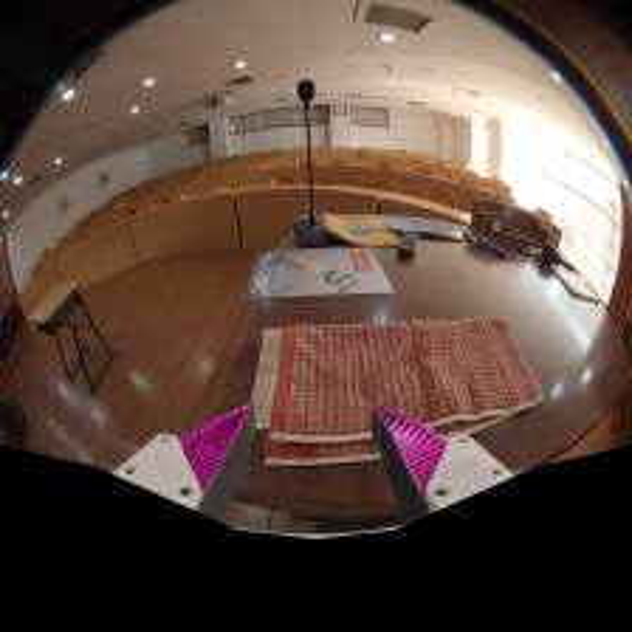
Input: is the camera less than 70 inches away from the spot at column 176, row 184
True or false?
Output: false
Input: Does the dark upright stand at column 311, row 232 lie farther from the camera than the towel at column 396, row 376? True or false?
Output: true
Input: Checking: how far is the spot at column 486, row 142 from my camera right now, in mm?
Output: 3712 millimeters.
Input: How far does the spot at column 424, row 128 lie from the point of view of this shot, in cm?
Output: 505.0 centimeters from the camera.
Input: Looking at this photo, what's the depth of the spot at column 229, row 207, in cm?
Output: It's 262.9 centimeters away.
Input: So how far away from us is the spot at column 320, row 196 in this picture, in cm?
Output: Roughly 219.5 centimeters.
